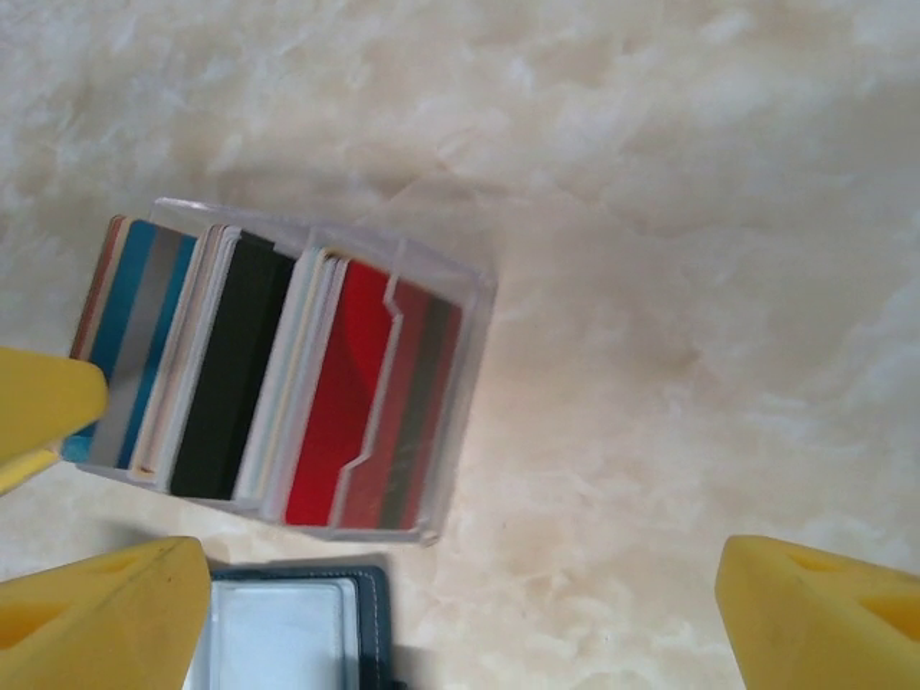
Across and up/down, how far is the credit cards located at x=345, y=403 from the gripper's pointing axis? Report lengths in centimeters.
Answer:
It's 3.7 centimeters left and 2.1 centimeters down.
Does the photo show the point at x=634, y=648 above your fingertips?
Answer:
No.
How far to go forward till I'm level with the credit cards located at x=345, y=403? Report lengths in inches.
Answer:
3.4 inches in the pointing direction.
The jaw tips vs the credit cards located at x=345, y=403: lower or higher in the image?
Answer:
In the image, the jaw tips appear lower than the credit cards located at x=345, y=403.
